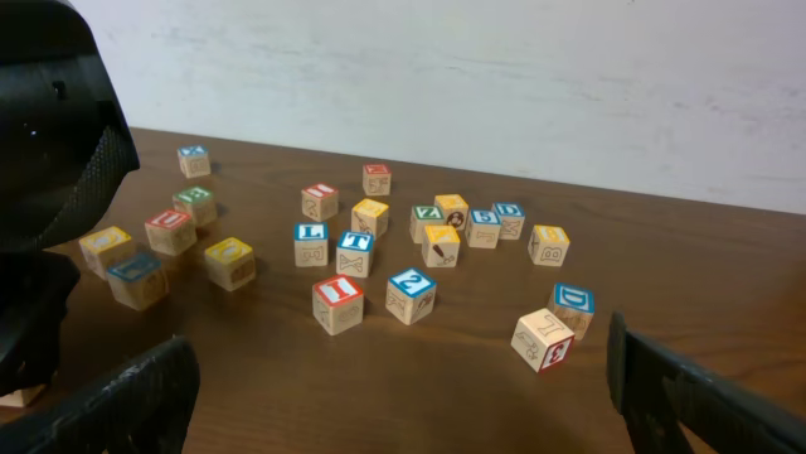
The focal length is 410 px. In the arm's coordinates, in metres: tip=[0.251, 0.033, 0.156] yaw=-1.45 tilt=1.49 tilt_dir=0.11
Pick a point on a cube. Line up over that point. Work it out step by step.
Cube: at (544, 336)
Going straight down, the gripper lands: below the picture
Offset right in the picture ~ 0.114 m
Offset up in the picture ~ 0.155 m
Picture right, in the arm's axes = (cos(yaw), sin(yaw)) = (cos(-1.45), sin(-1.45)) = (0.121, -0.993)
Picture up, in the arm's axes = (-sin(yaw), cos(yaw)) = (0.993, 0.121)
Move = offset right * picture right + offset up * picture up = 0.114 * (0.121, -0.993) + 0.155 * (0.993, 0.121) = (0.168, -0.094) m
New position = tip + move = (0.251, 0.033) + (0.168, -0.094) = (0.419, -0.061) m
Length of the move = sqrt(0.168**2 + (-0.094)**2) = 0.193 m
Lined up already (within 0.02 m)? 0.193 >= 0.02, so no
